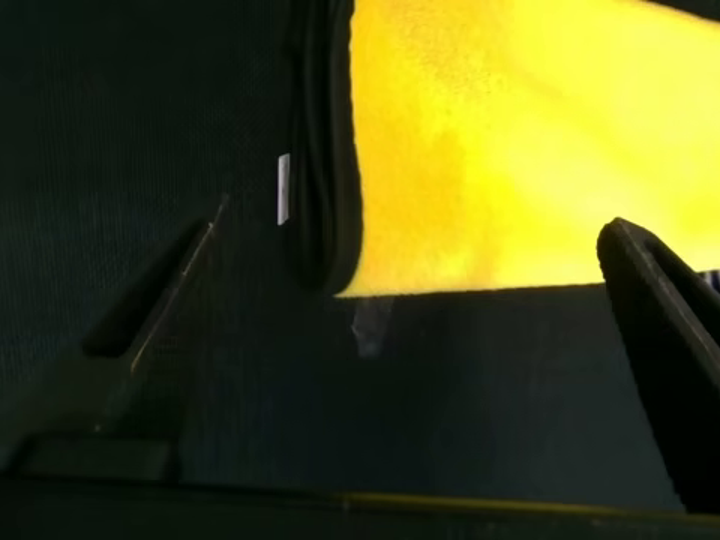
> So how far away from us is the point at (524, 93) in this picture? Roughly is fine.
about 8 in
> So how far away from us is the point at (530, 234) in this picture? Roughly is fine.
about 9 in
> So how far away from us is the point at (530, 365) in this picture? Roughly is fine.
about 10 in
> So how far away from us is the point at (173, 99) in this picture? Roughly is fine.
about 6 in
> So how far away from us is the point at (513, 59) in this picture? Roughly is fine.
about 8 in
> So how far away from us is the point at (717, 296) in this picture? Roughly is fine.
about 4 in
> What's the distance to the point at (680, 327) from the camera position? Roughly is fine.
about 3 in
